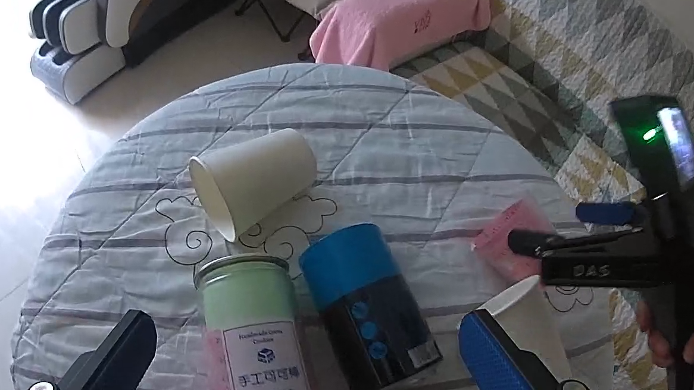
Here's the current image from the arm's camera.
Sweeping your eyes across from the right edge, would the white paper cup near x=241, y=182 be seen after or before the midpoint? After
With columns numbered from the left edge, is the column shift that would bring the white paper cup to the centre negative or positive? Positive
